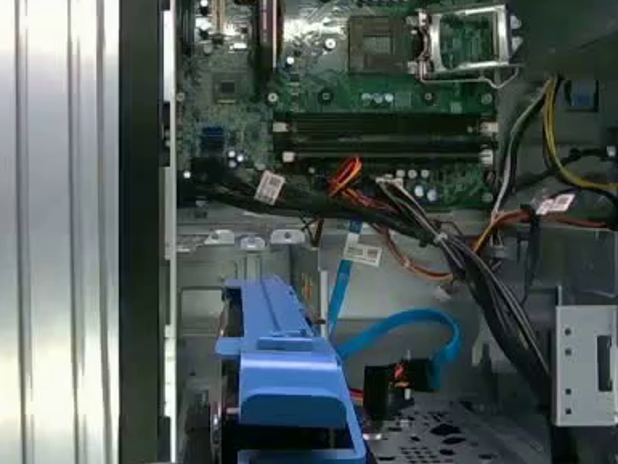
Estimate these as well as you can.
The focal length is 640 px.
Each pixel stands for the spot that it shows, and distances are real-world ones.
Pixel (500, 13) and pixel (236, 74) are 0.190 meters apart.
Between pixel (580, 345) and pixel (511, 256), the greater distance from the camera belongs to pixel (511, 256).
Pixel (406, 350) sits 0.499 meters from the camera.
